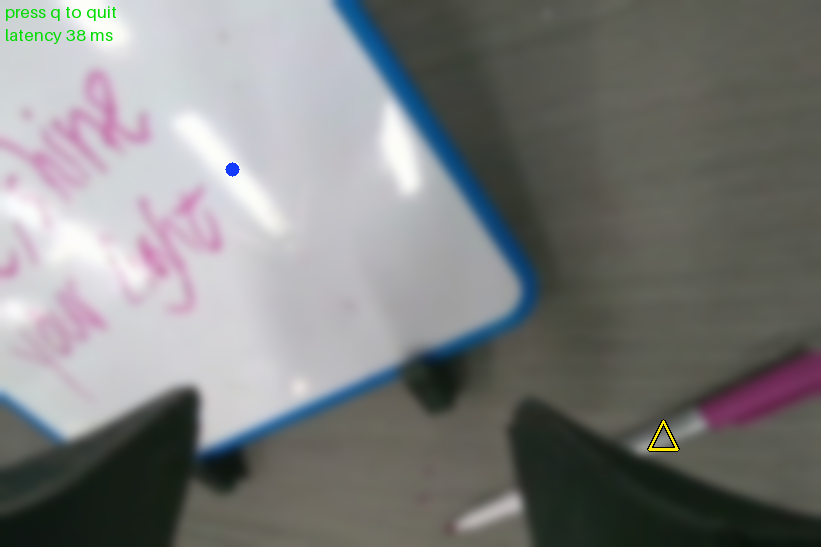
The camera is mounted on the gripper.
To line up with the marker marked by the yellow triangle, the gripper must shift right.
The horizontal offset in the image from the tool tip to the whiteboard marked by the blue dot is 1.8in to the left.
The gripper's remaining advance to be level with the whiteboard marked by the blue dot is 4.0in.
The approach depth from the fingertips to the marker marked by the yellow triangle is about 1.5in.
